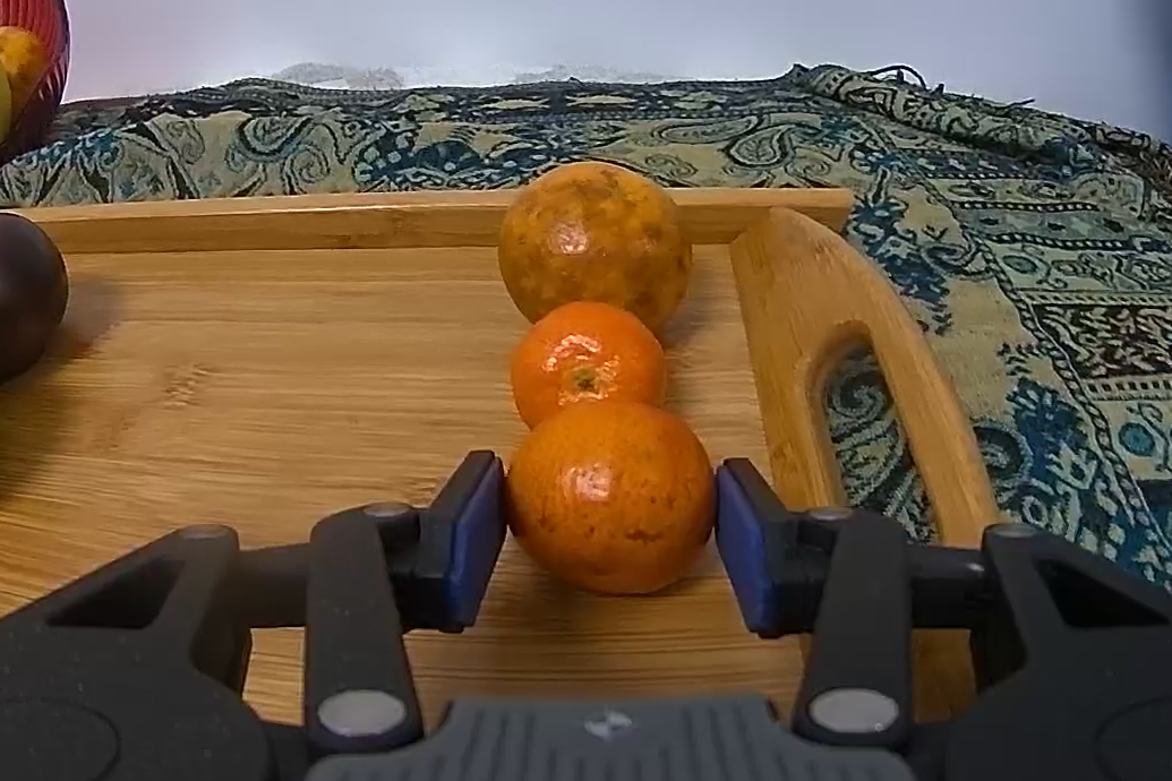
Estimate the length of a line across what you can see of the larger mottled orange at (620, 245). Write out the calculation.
Real size ≈ 5.1 cm
Opposite edges: (499, 235), (691, 252)
Size in pixels = √((691 − 499)² + (252 − 235)²) = 193 px
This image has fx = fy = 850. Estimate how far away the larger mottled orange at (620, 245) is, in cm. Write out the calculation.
Distance from the camera = focal length × real size / size in pixels = 850 × 5.1 / 193 = 22.5 cm
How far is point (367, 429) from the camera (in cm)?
21.0
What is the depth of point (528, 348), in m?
0.195
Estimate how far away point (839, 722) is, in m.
0.056
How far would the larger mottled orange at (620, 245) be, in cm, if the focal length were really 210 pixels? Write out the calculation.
Distance from the camera = focal length × real size / size in pixels = 210 × 5.1 / 193 = 5.5 cm
